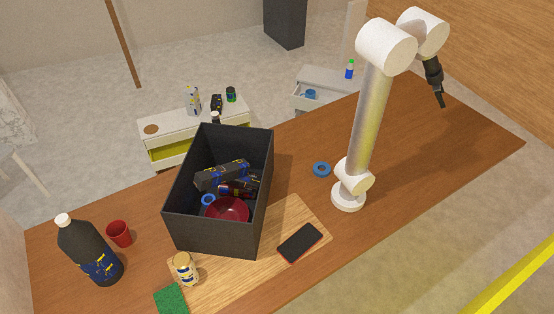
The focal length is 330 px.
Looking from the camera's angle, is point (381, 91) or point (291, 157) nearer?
point (381, 91)

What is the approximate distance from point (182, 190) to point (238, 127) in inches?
11.32

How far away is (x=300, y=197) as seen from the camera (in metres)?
1.205

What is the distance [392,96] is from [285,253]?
1.009 meters

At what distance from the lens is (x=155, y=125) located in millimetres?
2079

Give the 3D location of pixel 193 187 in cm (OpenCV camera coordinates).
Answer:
(-29.2, 10.6, 113.6)

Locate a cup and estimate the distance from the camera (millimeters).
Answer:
(116, 231), 1060 millimeters

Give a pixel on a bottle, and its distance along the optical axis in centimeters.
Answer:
(89, 250), 83.9 centimeters

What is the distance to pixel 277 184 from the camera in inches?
49.08

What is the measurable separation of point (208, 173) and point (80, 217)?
0.526 metres

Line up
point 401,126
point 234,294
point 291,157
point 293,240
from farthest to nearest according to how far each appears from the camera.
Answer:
point 401,126, point 291,157, point 293,240, point 234,294

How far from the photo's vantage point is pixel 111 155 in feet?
8.227

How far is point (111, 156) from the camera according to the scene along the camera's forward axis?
249.8 centimetres

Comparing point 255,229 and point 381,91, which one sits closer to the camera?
point 381,91

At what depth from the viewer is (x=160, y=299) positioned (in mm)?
927

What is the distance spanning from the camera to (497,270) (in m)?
1.915

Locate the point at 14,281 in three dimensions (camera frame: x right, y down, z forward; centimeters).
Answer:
(-72.3, 34.2, 89.8)

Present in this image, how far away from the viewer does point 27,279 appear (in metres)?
0.977

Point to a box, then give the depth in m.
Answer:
(221, 174), 1.004 m

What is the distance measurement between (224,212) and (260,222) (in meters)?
0.160
